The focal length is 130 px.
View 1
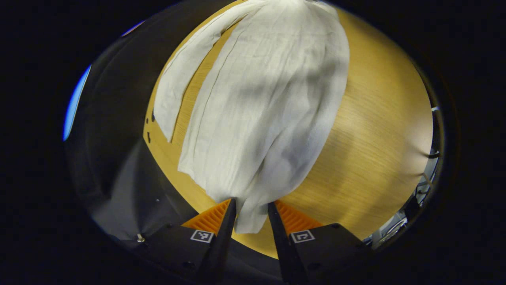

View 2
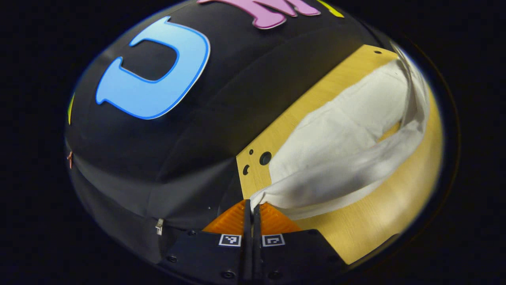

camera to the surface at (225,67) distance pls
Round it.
Its depth is about 25 centimeters.

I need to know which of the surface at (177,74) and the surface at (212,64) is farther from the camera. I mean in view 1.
That would be the surface at (177,74).

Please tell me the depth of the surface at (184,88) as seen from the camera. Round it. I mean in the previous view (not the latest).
Around 21 centimeters.

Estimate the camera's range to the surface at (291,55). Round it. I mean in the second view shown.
The depth is 27 centimeters.

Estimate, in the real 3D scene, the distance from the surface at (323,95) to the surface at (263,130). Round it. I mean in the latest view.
Estimated: 28 centimeters.

